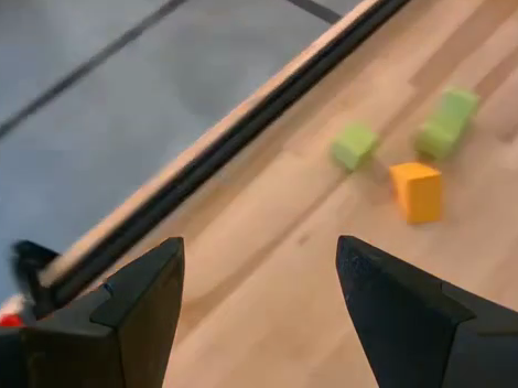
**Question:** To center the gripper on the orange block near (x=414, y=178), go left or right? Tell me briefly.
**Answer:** Right for the orange block near (x=414, y=178).

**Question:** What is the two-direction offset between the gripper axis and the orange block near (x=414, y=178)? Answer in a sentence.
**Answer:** It's 14.1 centimetres right and 3.4 centimetres down in the gripper's frame.

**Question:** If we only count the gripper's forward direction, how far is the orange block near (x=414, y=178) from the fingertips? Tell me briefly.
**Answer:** 18.6 centimetres.

